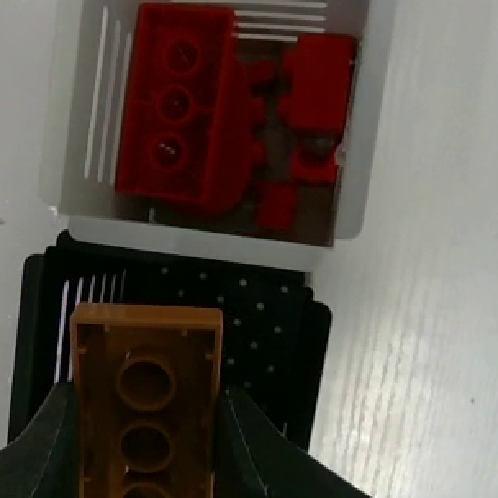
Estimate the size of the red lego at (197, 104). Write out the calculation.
Actual size ≈ 6.6 cm
Opposite edges: (184, 210), (210, 7)
Apparent size = sqrt((210 - 184)^2 + (210 - 7)^2) = 205 px
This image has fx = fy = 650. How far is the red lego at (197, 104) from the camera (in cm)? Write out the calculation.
Depth = focal length * actual size / apparent size = 650 * 6.6 / 205 = 20.9 cm
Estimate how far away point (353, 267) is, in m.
0.26
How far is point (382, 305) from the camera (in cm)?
26.2
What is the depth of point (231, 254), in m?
0.17
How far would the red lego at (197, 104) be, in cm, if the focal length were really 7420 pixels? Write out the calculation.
Depth = focal length * actual size / apparent size = 7420 * 6.6 / 205 = 238.9 cm
